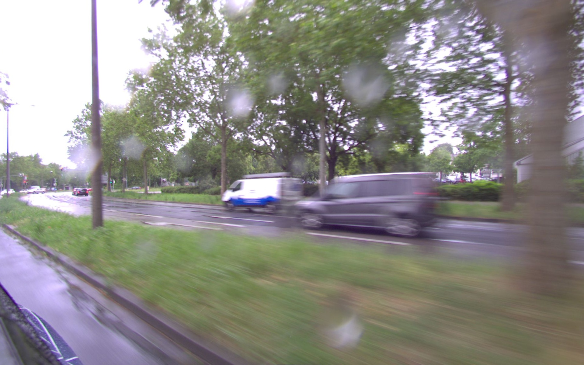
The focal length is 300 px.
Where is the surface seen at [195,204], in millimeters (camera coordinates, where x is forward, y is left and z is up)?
(26977, 8177, -2011)

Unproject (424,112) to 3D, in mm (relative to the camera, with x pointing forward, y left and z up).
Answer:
(17671, -7974, 3898)

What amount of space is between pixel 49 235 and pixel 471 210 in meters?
10.4

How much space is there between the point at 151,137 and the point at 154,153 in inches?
276

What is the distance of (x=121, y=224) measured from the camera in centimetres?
943

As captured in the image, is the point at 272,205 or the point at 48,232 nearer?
the point at 48,232

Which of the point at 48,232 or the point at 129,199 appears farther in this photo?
the point at 129,199

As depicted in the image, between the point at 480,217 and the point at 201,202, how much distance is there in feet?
78.2

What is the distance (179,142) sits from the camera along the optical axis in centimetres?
4638

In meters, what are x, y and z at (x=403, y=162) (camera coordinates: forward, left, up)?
(23.33, -8.91, 1.42)

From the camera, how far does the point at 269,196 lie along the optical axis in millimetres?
16301

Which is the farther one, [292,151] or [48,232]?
[292,151]

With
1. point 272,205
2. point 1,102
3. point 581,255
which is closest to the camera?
point 581,255

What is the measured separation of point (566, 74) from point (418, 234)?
634cm

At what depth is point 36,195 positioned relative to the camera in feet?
254

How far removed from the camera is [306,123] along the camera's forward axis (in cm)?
2701

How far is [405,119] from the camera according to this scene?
20.0 metres

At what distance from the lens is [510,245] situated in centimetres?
709

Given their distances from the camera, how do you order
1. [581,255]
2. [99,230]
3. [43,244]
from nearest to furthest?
[581,255] < [43,244] < [99,230]

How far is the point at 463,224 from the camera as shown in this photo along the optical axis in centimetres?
746

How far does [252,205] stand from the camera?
678 inches

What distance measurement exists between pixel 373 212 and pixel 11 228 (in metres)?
12.7

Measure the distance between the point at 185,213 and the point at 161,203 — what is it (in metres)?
15.8
